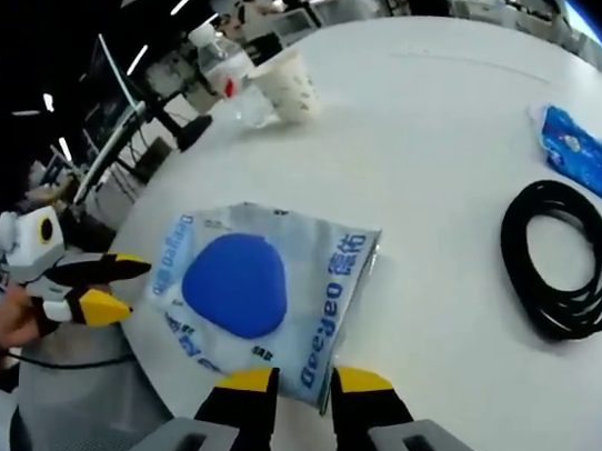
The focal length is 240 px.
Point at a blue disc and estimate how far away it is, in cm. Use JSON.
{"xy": [234, 281], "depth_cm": 16.6}
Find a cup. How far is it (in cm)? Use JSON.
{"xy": [281, 77], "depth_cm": 19.2}
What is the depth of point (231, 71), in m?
0.21
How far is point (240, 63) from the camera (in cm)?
21.3
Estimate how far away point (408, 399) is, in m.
0.10
